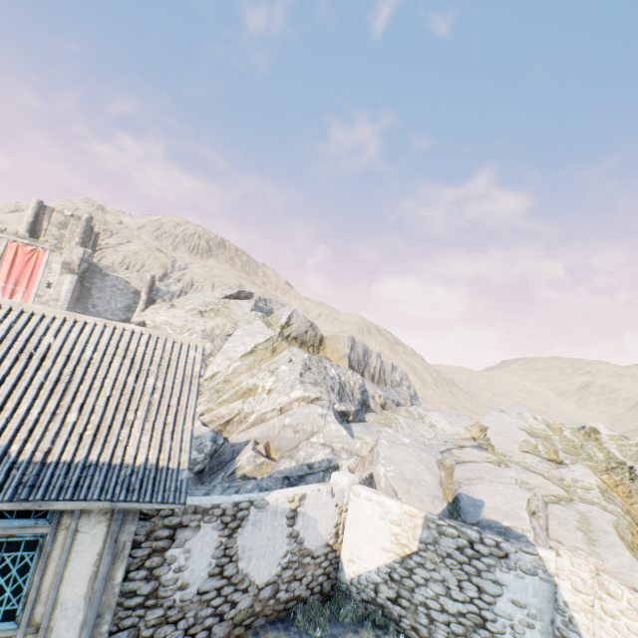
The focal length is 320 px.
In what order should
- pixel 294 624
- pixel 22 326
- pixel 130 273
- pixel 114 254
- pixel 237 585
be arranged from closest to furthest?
pixel 22 326
pixel 237 585
pixel 294 624
pixel 130 273
pixel 114 254

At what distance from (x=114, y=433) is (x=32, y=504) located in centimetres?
143

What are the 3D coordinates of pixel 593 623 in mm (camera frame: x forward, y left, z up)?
(6715, -5781, -6411)

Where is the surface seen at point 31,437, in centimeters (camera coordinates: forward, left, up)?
(540, 487, -200)

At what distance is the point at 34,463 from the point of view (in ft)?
17.0

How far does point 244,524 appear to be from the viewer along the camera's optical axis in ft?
24.6

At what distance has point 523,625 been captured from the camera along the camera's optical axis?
7.43 meters

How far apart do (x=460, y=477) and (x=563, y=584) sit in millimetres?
4632

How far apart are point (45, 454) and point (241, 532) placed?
4.44 meters

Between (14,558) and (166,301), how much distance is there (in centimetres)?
3729

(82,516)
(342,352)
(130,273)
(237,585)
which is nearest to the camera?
(82,516)

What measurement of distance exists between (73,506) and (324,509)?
20.5 ft

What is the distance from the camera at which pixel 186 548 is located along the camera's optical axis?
659cm

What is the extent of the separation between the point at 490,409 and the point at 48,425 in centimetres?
8102

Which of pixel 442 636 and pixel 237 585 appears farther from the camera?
pixel 442 636

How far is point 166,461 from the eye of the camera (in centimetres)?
606

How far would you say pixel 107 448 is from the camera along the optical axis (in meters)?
5.80

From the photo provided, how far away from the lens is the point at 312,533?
29.0ft

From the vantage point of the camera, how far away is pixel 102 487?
530 cm

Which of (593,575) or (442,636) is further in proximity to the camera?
(442,636)

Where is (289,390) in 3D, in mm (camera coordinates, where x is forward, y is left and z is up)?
(19547, 1802, -4368)

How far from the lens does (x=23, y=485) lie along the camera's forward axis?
490 centimetres

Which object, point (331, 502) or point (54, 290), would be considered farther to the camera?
point (54, 290)
